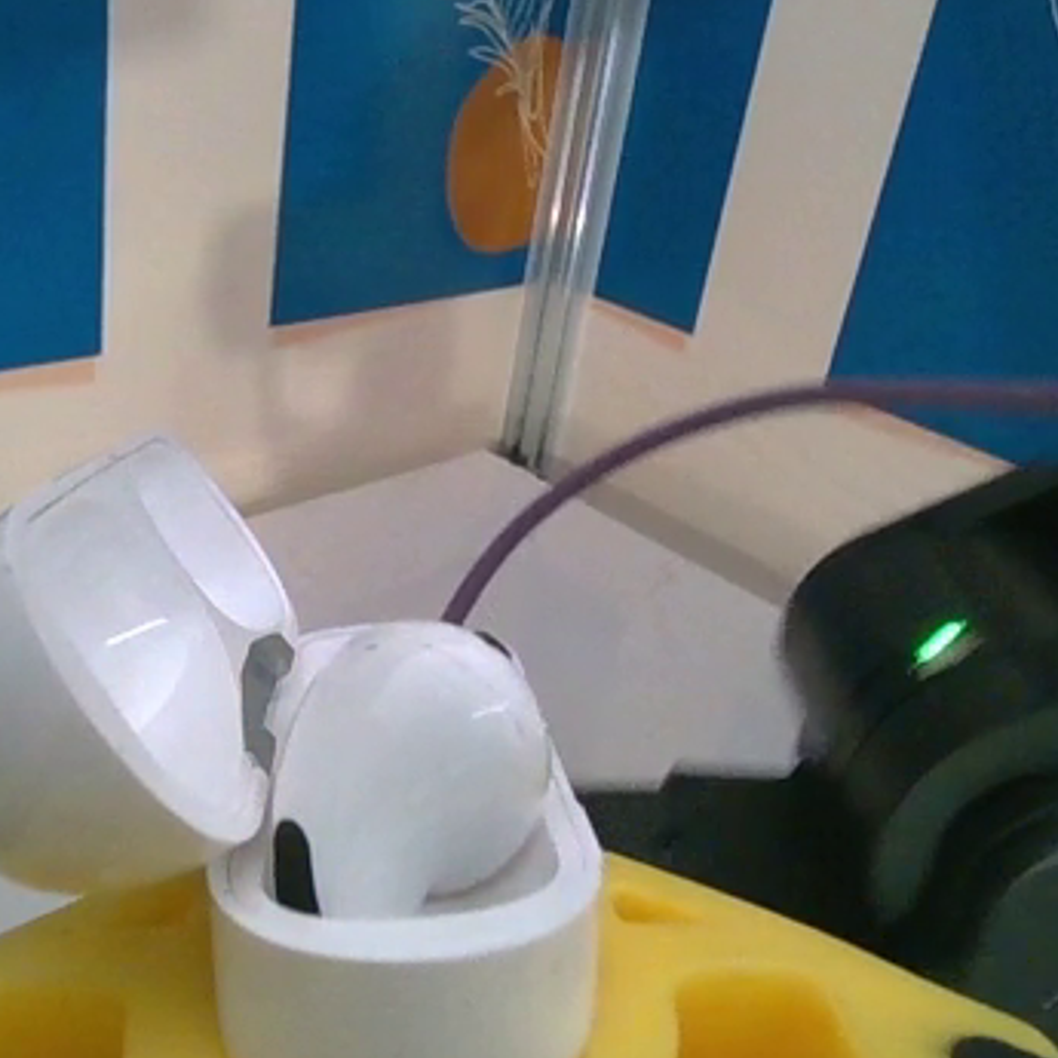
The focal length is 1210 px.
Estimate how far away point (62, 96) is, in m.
0.642
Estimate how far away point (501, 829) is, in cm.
6.3
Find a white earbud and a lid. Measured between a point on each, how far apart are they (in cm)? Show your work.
White earbud: pixel (412, 749), depth ≈ 6.2 cm
Lid: pixel (87, 642), depth ≈ 5.8 cm
Offset in the image plane ≈ 1.7 cm
Depth offset = 6.2 − 5.8 = 0.4 cm
Straight-line distance = √(offset in the image plane² + depth offset²) = √(1.7² + 0.4²) = 1.7 cm
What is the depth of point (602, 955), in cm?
6.9
